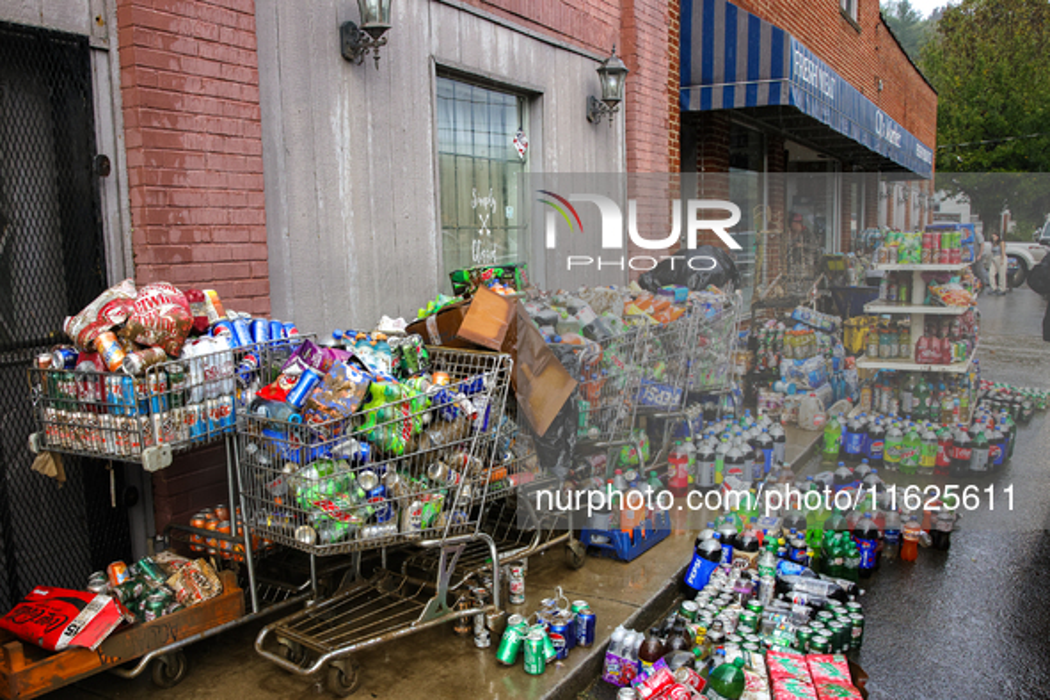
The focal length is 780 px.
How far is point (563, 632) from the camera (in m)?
3.764
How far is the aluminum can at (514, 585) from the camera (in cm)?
421.5
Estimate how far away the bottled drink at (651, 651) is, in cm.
369.5
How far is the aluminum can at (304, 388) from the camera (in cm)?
331.2
